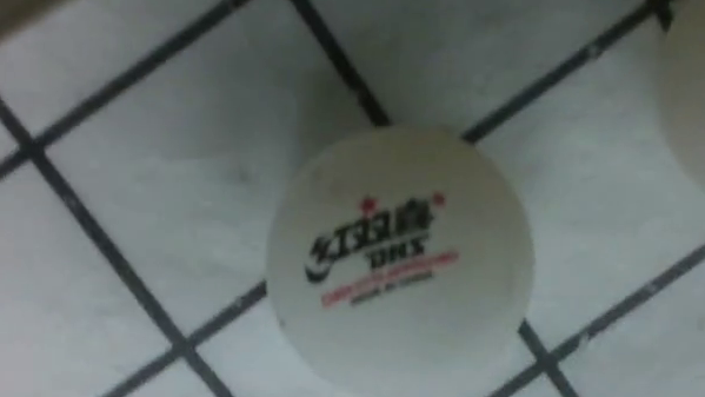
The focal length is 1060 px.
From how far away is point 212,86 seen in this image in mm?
172

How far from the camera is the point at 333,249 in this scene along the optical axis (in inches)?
5.69

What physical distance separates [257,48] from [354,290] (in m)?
0.048

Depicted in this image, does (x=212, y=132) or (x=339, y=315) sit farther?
(x=212, y=132)

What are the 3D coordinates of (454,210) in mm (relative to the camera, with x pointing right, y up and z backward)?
(14, -2, -142)

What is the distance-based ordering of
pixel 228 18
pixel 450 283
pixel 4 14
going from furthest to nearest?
pixel 228 18, pixel 450 283, pixel 4 14

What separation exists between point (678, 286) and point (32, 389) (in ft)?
0.362

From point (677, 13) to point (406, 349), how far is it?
0.075m

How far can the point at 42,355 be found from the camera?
0.178 m

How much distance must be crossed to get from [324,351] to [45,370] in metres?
0.057

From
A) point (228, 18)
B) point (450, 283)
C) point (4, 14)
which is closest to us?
point (4, 14)

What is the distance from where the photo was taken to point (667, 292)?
182mm

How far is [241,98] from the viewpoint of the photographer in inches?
6.79

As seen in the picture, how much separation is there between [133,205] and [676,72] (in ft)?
0.288

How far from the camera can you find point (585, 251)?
18.0 centimetres

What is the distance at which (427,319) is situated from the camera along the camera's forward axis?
0.142 metres

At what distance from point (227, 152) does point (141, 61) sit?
1.9cm

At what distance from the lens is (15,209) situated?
173 mm

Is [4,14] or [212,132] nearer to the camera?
[4,14]

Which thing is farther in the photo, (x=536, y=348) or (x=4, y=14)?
(x=536, y=348)

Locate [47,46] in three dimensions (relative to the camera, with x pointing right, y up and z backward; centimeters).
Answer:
(-4.7, 2.4, -17.0)

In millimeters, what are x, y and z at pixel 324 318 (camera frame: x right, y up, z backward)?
(-4, -16, -145)

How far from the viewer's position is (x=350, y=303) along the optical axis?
143 millimetres
